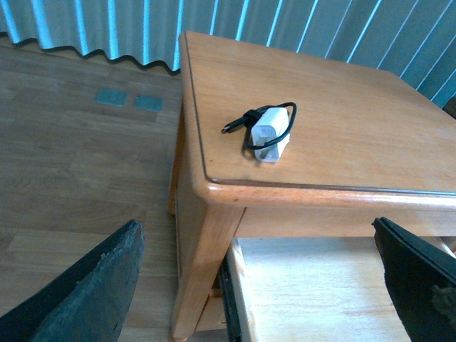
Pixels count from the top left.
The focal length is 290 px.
Distance and direction, both horizontal and vertical, from the gripper's aim to the drawer at (303, 288)?
[1] right by 0.100 metres; up by 0.282 metres [2] left by 0.100 metres; down by 0.282 metres [3] left by 0.100 metres; up by 0.282 metres [4] right by 0.100 metres; down by 0.282 metres
4
Estimate how much forward motion is left before the fingertips come level with the drawer at (303, 288).
[1] 0.124 metres [2] 0.305 metres [3] 0.195 metres [4] 0.079 metres
3
